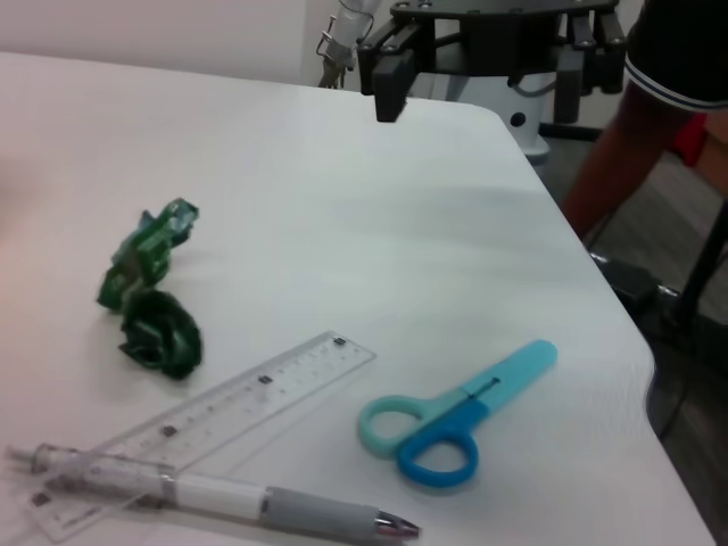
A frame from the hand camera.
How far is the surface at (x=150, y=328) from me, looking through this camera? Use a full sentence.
Looking through the camera, the surface at (x=150, y=328) is about 31.5 centimetres away.
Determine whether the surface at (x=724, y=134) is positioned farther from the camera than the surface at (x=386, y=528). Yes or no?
Yes
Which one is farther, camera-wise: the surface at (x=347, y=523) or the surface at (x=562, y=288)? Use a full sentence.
From the camera's viewpoint, the farther of the surface at (x=347, y=523) and the surface at (x=562, y=288) is the surface at (x=562, y=288).
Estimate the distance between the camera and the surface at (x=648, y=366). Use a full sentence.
The z-distance from the camera to the surface at (x=648, y=366) is 35.7 centimetres.
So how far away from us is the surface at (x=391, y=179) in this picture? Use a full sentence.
From the viewpoint of this photo, the surface at (x=391, y=179) is 51.9 centimetres away.
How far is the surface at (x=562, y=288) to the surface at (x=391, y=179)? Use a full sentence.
Taking depth into account, the surface at (x=562, y=288) and the surface at (x=391, y=179) are 16.3 centimetres apart.
